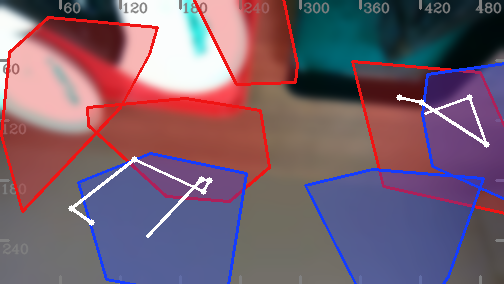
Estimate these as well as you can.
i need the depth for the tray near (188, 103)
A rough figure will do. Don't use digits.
forty centimetres
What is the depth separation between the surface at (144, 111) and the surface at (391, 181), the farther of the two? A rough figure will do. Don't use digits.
fourteen centimetres
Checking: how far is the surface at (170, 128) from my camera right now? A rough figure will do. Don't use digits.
forty-nine centimetres
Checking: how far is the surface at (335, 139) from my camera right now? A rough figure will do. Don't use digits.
forty-six centimetres
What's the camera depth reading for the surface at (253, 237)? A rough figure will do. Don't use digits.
fifty-five centimetres
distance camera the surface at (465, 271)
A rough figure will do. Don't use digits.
fifty-three centimetres
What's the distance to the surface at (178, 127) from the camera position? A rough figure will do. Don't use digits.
forty-eight centimetres
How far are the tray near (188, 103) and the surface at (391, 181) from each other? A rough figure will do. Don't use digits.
forty-nine centimetres
